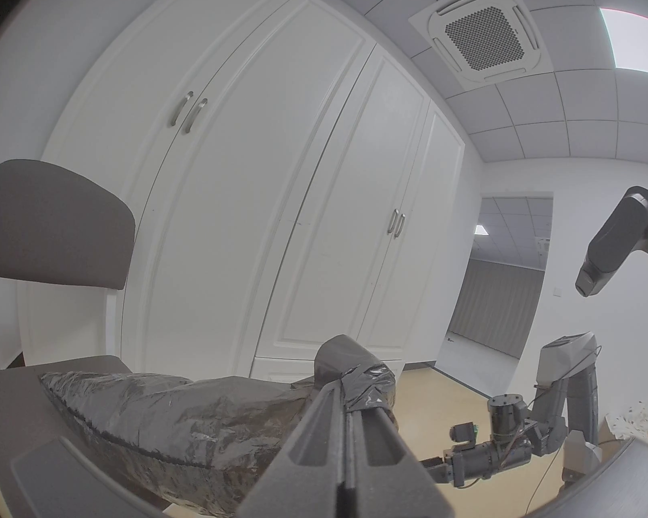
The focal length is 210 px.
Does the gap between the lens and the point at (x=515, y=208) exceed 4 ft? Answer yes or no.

yes

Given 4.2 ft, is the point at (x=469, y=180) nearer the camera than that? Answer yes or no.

no

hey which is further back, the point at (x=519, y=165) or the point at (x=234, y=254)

point at (x=519, y=165)

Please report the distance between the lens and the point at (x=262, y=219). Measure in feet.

1.9

